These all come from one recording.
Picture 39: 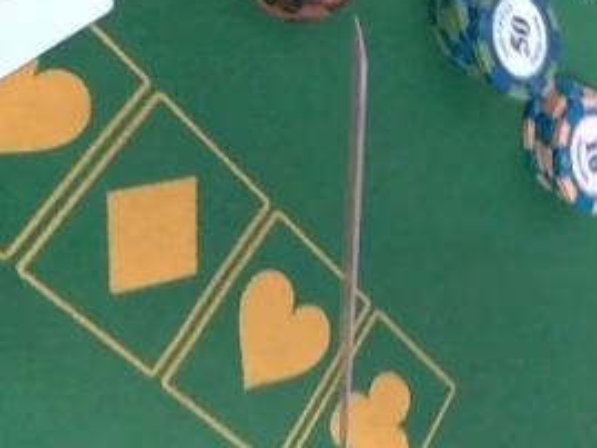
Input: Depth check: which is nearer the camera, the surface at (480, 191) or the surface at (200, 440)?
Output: the surface at (200, 440)
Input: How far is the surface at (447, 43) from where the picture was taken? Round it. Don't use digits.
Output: twenty-seven centimetres
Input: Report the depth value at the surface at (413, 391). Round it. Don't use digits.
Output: twenty-six centimetres
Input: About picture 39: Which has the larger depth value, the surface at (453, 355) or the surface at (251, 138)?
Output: the surface at (453, 355)
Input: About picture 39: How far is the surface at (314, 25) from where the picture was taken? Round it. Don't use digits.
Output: twenty-four centimetres
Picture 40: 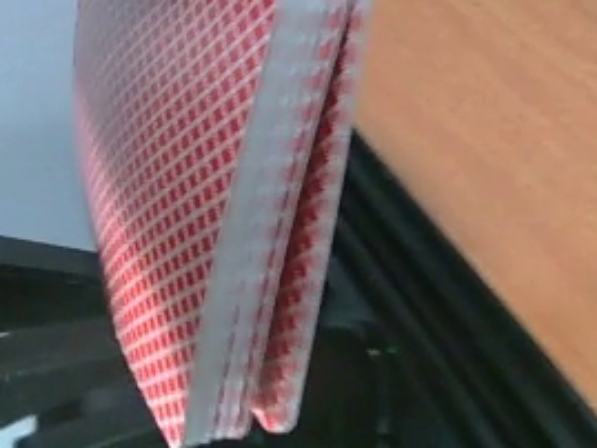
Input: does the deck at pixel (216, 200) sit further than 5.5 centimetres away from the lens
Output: yes
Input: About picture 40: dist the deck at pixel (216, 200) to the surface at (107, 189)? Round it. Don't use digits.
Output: five centimetres
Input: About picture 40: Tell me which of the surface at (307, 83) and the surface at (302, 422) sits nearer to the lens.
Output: the surface at (307, 83)
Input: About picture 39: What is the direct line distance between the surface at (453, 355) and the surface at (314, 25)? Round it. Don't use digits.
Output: eleven centimetres
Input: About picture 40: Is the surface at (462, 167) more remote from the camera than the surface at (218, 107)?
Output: yes
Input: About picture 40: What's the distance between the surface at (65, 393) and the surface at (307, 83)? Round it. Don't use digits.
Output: eight centimetres
